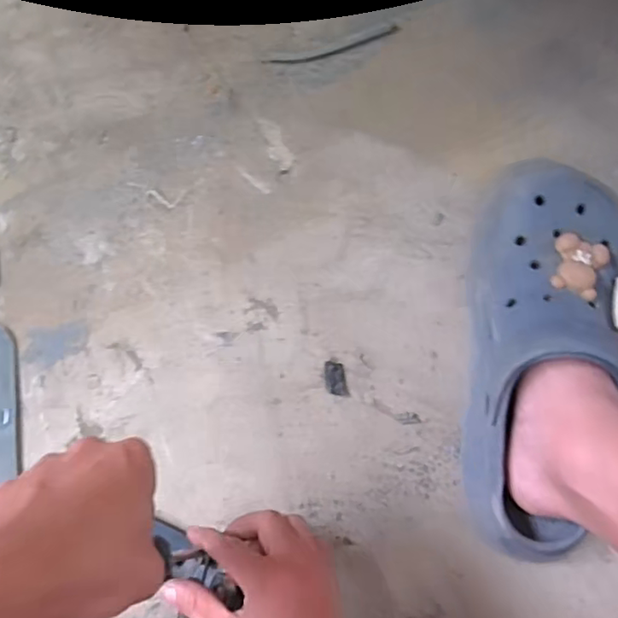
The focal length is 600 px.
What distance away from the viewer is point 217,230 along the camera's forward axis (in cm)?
47.9

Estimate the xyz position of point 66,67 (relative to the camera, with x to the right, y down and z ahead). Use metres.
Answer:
(-0.202, -0.201, 0.500)

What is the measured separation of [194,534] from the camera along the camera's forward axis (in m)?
0.417

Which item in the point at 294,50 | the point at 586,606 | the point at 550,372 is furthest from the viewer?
the point at 294,50

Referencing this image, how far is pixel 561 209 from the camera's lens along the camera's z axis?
40.2 centimetres

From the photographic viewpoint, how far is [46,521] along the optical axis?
22.9 centimetres

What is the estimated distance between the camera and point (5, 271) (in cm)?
48.8

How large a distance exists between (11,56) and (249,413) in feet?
1.183

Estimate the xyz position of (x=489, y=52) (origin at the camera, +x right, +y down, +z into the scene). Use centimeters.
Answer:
(14.0, -19.9, 46.5)

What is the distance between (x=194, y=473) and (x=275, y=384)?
0.091 metres

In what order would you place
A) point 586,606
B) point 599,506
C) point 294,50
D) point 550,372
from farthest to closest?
point 294,50
point 586,606
point 550,372
point 599,506

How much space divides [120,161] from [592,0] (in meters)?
0.395

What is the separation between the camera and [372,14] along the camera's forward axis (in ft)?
1.583

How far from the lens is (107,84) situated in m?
0.497

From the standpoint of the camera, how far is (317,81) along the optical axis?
0.486 metres

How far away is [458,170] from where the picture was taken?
466mm

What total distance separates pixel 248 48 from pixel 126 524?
382 mm

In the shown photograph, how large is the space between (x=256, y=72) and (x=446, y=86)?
15.2 centimetres

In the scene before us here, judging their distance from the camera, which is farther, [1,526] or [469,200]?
[469,200]

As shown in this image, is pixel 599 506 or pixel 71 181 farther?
pixel 71 181

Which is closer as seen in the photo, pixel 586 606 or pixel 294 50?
pixel 586 606

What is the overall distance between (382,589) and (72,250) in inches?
13.96

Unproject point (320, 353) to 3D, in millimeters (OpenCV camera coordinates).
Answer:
(9, 34, 461)
